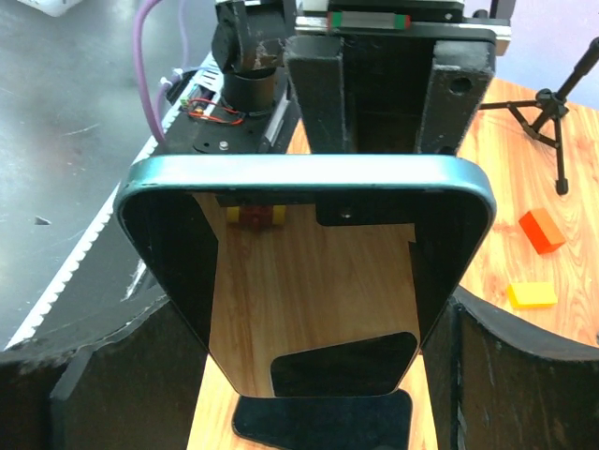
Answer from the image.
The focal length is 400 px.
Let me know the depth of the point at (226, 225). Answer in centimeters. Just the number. 7.6
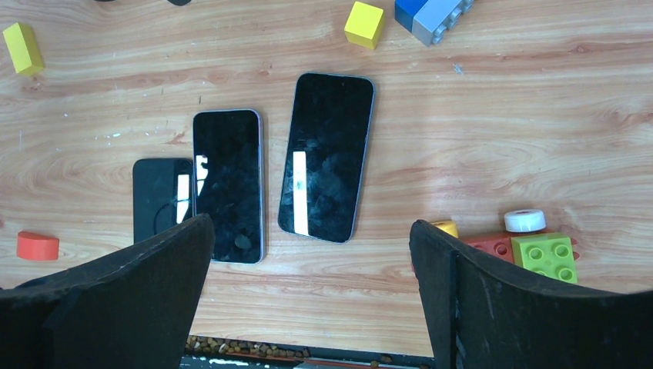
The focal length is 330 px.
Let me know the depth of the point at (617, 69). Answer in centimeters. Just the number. 25.0
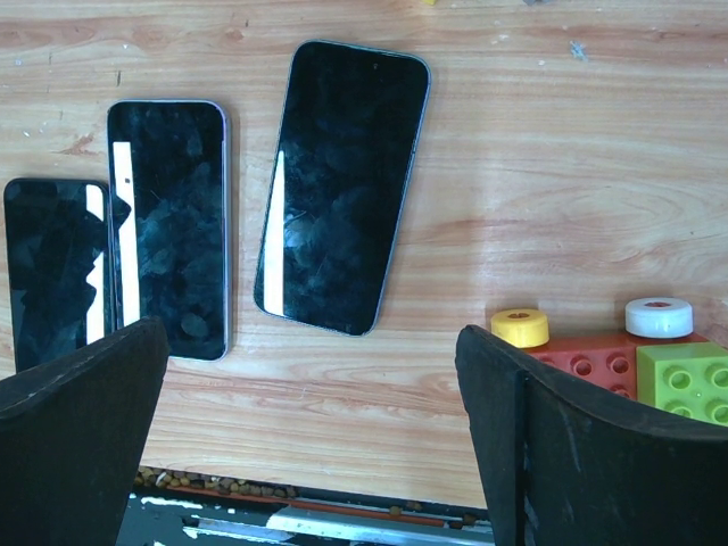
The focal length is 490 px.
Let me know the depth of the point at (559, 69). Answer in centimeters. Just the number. 24.1
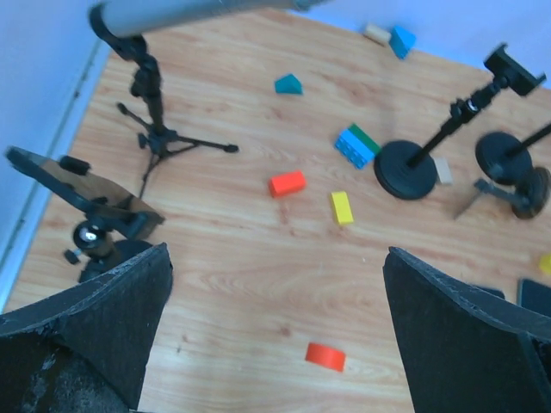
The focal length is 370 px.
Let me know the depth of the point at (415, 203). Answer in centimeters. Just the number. 61.9
